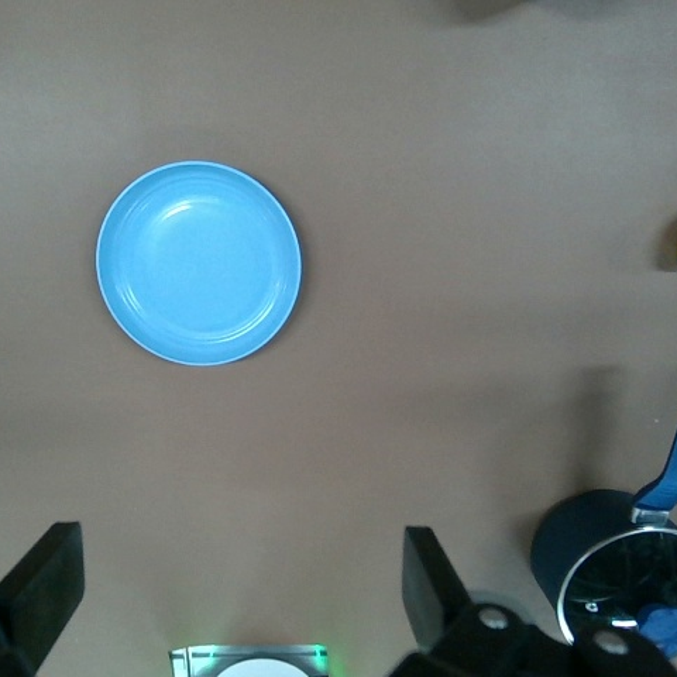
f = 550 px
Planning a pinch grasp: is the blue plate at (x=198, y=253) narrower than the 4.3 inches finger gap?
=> no
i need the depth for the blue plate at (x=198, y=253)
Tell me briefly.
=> In this image, the depth of the blue plate at (x=198, y=253) is roughly 54.4 centimeters.
